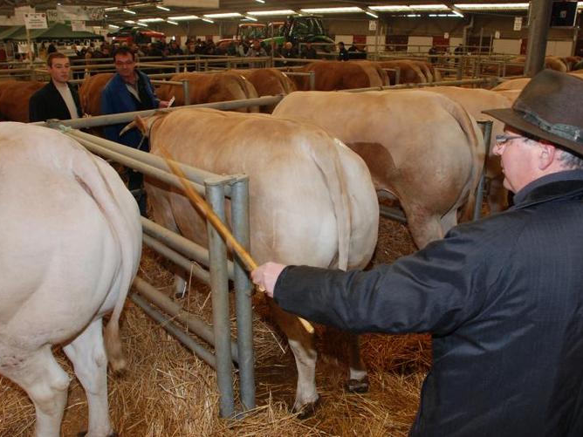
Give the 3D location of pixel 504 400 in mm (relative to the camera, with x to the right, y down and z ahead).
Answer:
(555, 475, 1309)

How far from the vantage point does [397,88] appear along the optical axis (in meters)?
6.39

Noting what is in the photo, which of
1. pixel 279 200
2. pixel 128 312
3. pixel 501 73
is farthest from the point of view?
pixel 501 73

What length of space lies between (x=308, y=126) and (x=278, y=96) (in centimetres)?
258

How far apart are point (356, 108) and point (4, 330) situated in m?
3.01

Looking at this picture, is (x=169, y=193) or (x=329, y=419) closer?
(x=329, y=419)

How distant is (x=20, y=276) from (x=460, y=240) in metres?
1.50

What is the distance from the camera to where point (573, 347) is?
1.24 meters

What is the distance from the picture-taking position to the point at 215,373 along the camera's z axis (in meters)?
2.64

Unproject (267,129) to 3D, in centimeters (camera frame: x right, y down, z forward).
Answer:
(-13, -47, 266)

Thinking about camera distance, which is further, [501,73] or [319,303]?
[501,73]

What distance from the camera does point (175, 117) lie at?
3508mm

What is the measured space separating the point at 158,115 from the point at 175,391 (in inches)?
82.8

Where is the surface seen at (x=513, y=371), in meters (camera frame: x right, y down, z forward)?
(0.56, 0.39, 1.27)

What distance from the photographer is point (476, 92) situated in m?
5.12

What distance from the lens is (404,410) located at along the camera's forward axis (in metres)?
2.79

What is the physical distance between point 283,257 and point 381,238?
10.3 feet

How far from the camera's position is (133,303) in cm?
354

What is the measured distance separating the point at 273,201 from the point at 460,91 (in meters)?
3.54

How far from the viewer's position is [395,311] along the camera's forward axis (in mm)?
1296

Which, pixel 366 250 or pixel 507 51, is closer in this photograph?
pixel 366 250

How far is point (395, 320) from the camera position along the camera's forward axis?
1.30m

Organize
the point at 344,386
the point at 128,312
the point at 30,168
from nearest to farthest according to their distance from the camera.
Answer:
the point at 30,168, the point at 344,386, the point at 128,312
